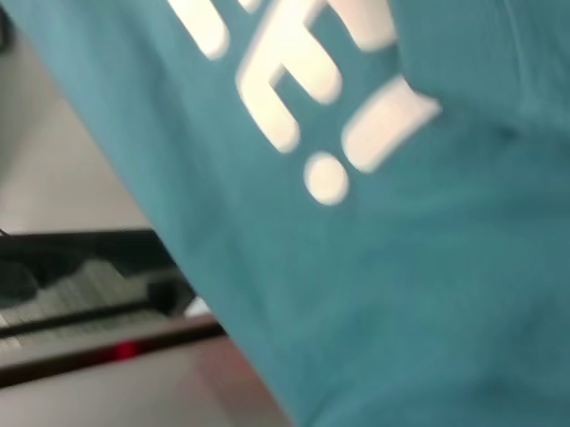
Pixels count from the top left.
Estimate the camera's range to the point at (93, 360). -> 46.9 centimetres
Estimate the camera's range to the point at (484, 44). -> 19.9 centimetres
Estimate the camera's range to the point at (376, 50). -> 21.6 centimetres
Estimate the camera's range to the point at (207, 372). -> 51.2 centimetres
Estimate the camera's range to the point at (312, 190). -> 22.8 centimetres
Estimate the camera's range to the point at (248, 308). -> 24.3 centimetres
